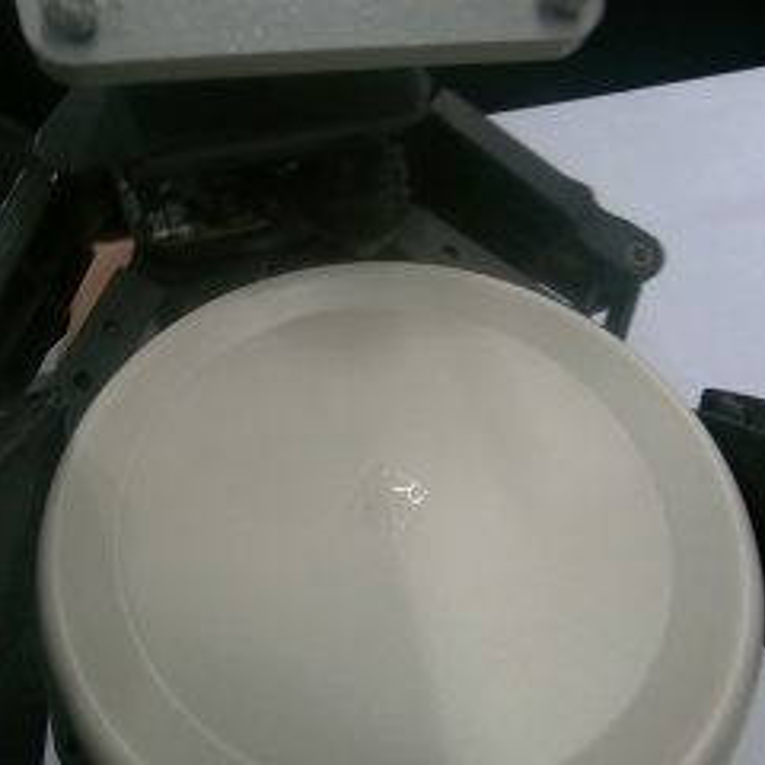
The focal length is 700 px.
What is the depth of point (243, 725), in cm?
6.0
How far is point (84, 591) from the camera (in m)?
0.067
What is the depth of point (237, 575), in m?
0.069
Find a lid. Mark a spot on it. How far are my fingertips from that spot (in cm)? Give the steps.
Where the fingertips would meet: at (369, 422), depth: about 11.2 cm
Lid: at (396, 553), depth: about 7.0 cm
Ahead = object depth - fingertip depth = 7.0 - 11.2 = -4.2 cm
Right of the fingertips: about -0.1 cm
Down from the fingertips: about 1.1 cm
Total distance = sqrt(ahead^2 + right^2 + down^2) = sqrt((-4.2)^2 + (-0.1)^2 + 1.1^2) = 4.3 cm
